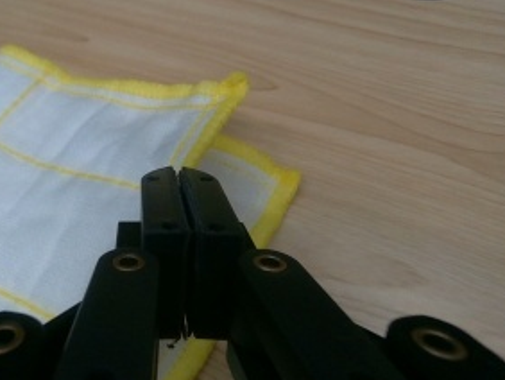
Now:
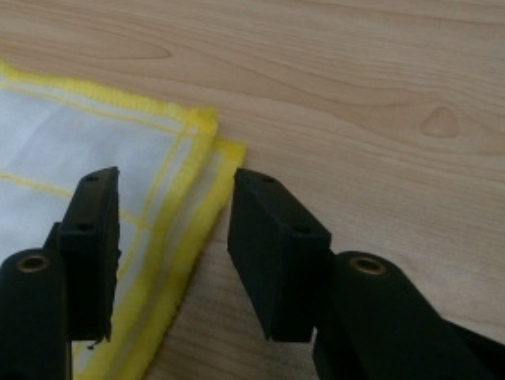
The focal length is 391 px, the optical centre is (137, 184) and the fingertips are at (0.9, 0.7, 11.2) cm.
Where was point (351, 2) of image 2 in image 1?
[465, 44]
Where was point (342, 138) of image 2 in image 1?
[460, 184]
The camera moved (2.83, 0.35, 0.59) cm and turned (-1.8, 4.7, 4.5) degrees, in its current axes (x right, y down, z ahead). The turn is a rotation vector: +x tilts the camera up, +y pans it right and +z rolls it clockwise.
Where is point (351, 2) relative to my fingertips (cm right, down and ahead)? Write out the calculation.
Same point in image 1: (465, 44)
Lens distortion: small
With the camera's turn undone = (465, 44) rotated by (1.8, -4.7, -4.5) degrees = (406, 16)
Disparity in x = 406 - 351 = 55 px
Pixels from centre = 406 - 137 = 269 px
Depth = (focal length · move right - pixels from centre · move ahead) / disparity = (391 · 2.83 - 269 · 0.59) / 55 = (1106.53 - 158.71) / 55 = 947.82 / 55 = 17.2 cm
Right of the camera = (x - centre x) · depth / focal length = (351 - 137) · 17.2 / 391 = 9.4 cm
Down from the camera = (y - centre y) · depth / focal length = (2 - 184) · 17.2 / 391 = -8.0 cm
From the fingertips = (right, down, depth) - fingertips = (9.4, -8.0, 17.2) - (0.9, 0.7, 11.2) = (8.5, -8.7, 6.0) cm
Between the fingers? no
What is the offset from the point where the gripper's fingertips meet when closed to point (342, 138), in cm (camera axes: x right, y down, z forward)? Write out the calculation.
Same point in image 1: (460, 184)
Lens distortion: small
With the camera's turn undone = (460, 184) rotated by (1.8, -4.7, -4.5) degrees = (408, 149)
Disparity in x = 408 - 342 = 66 px
Pixels from centre = 408 - 137 = 271 px
Depth = (focal length · move right - pixels from centre · move ahead) / disparity = (391 · 2.83 - 271 · 0.59) / 66 = (1106.53 - 159.89) / 66 = 946.64 / 66 = 14.3 cm
Right of the camera = (x - centre x) · depth / focal length = (342 - 137) · 14.3 / 391 = 7.5 cm
Down from the camera = (y - centre y) · depth / focal length = (138 - 184) · 14.3 / 391 = -1.7 cm
From the fingertips = (right, down, depth) - fingertips = (7.5, -1.7, 14.3) - (0.9, 0.7, 11.2) = (6.6, -2.4, 3.1) cm
Between the fingers? no
